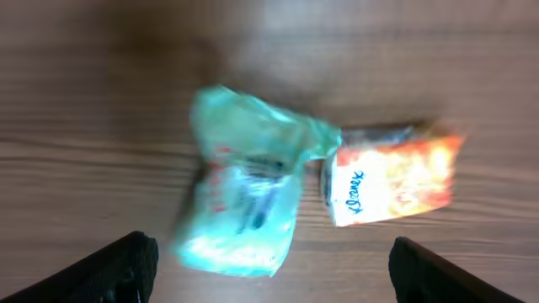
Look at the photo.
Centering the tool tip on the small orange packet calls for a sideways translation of 2.8 in right.
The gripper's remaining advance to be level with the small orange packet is 2.9 in.
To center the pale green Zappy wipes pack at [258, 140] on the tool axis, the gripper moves 0.2 in left and 0.6 in up.
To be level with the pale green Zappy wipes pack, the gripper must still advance 2.4 in.
